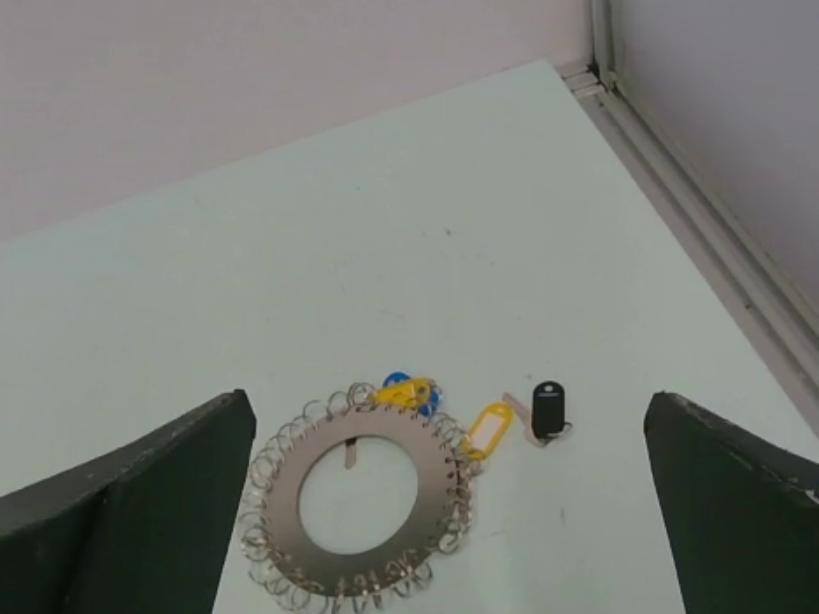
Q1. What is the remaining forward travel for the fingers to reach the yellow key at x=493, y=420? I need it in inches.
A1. about 6.7 in

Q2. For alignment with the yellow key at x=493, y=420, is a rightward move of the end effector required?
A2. yes

